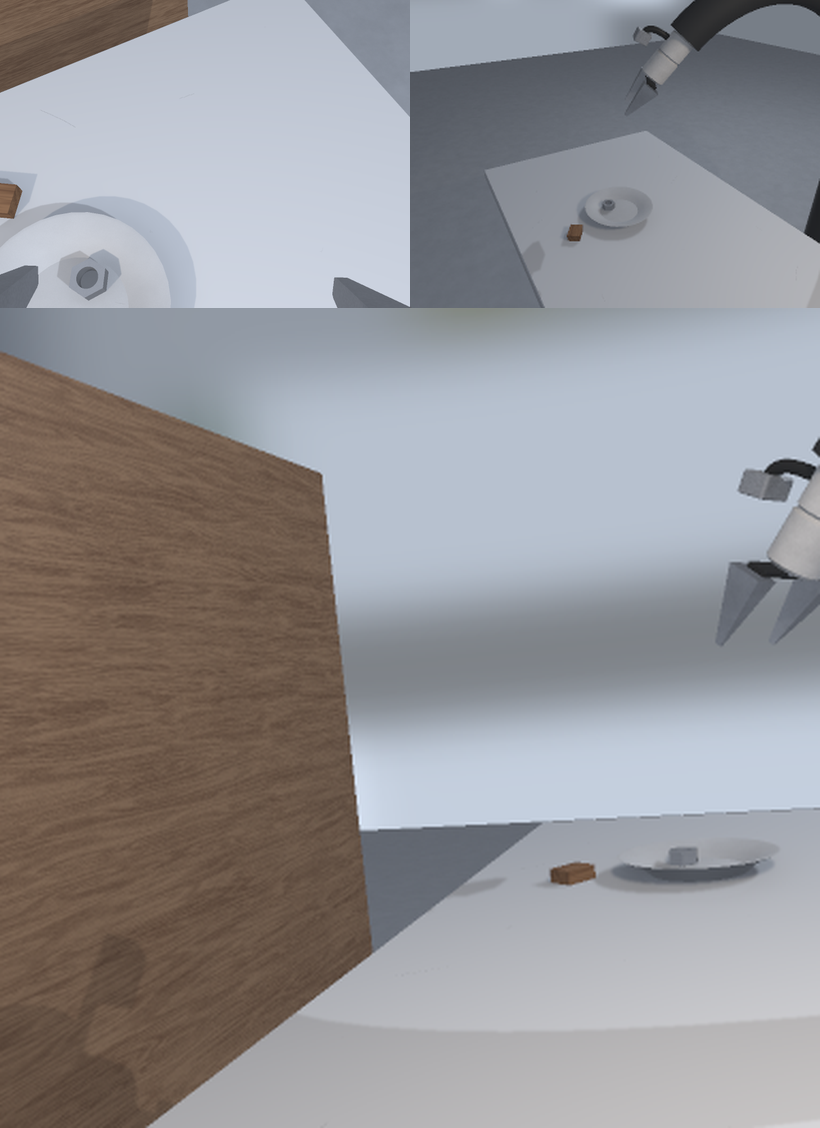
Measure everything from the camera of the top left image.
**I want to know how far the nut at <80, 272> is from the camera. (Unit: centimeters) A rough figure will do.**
33 cm

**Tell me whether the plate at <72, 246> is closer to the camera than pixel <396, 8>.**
Yes

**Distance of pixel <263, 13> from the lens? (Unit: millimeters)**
477 mm

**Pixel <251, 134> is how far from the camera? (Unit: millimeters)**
406 mm

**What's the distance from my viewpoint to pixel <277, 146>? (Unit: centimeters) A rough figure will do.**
40 cm

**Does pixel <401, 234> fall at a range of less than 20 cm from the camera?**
No

